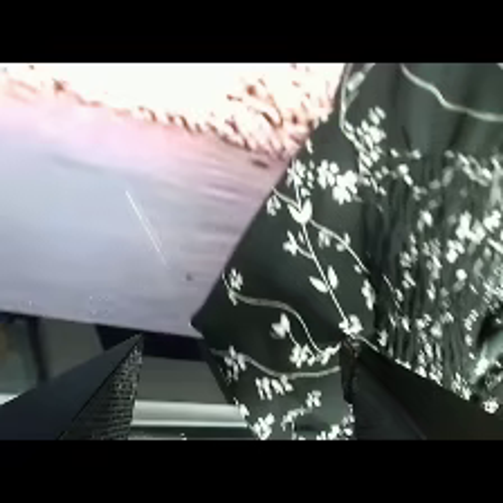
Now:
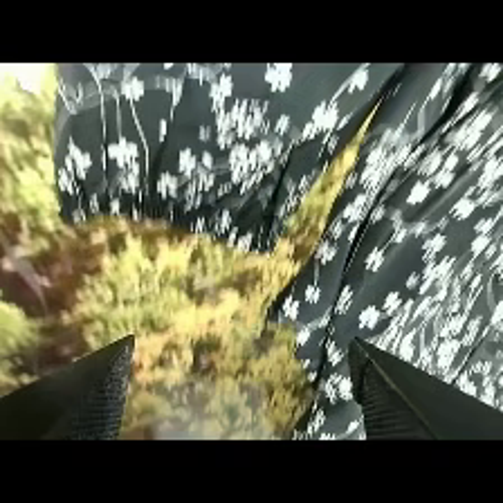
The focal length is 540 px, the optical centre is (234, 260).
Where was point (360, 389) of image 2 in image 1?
on the gripper
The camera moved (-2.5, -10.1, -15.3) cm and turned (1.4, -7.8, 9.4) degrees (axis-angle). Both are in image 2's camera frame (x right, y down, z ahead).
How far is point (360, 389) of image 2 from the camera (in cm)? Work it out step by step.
Same point in image 1: it moves with the camera, so can't triangulate
Estimated depth ~ 11.4 cm
